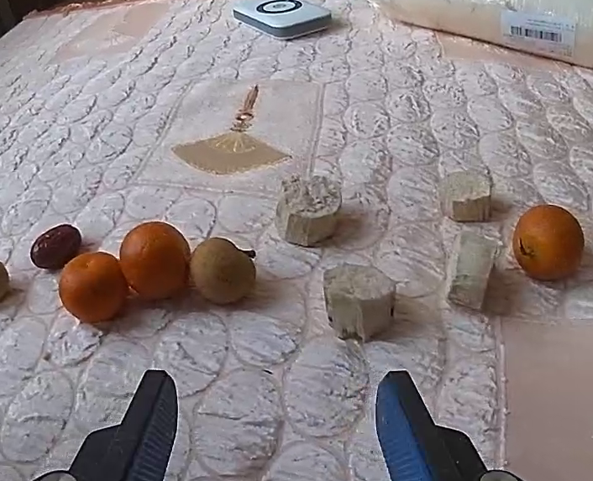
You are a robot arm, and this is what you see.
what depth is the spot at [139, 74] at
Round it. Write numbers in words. Sixteen inches.
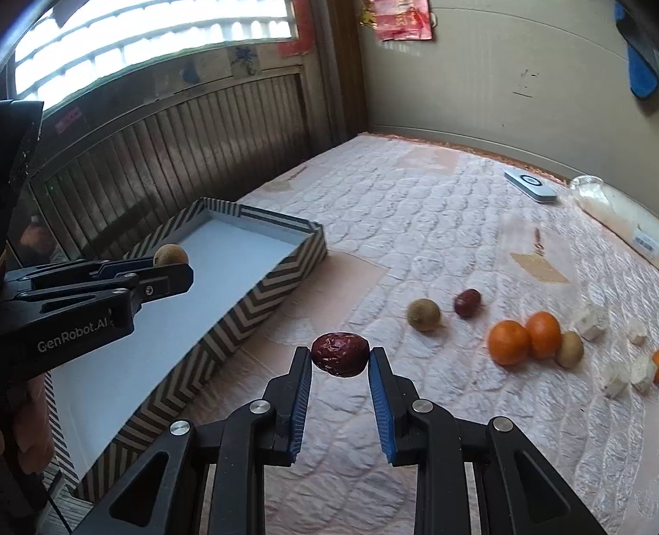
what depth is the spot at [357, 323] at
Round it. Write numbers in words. Eight inches.
